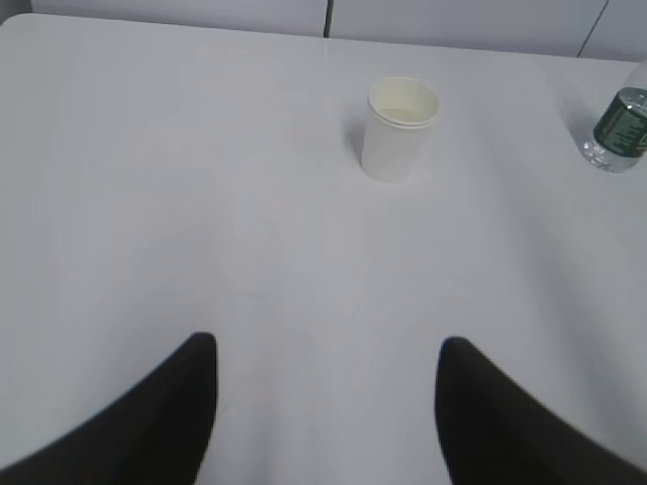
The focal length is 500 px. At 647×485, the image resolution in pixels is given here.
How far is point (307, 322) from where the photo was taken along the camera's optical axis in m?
0.39

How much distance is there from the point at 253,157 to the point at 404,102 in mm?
164

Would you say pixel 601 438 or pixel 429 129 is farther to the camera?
pixel 429 129

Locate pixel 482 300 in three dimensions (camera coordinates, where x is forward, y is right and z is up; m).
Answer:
(0.420, 0.134, -0.063)

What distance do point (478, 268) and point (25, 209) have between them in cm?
39.5

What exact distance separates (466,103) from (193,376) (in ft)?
1.88

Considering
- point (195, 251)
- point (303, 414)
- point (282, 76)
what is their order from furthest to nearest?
1. point (282, 76)
2. point (195, 251)
3. point (303, 414)

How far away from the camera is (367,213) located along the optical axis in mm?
470

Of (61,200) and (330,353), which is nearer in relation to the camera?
(330,353)

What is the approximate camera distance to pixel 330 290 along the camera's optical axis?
1.343ft

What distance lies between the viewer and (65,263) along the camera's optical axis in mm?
398

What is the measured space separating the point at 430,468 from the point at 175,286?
0.23 m

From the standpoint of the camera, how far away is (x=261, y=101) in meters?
0.56

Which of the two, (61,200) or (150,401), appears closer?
(150,401)

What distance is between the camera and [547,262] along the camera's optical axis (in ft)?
1.50

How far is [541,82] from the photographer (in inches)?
25.75

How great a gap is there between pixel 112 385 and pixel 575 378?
33.8 cm

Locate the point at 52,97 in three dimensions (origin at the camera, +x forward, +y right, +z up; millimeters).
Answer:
(527, -285, 135)

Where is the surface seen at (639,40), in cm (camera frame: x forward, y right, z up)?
(73.5, 46.4, 27.2)

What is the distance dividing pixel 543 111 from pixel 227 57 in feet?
1.28

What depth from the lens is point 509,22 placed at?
707 mm

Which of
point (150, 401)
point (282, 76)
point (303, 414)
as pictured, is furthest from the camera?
point (282, 76)

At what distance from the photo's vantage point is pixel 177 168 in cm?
48.1
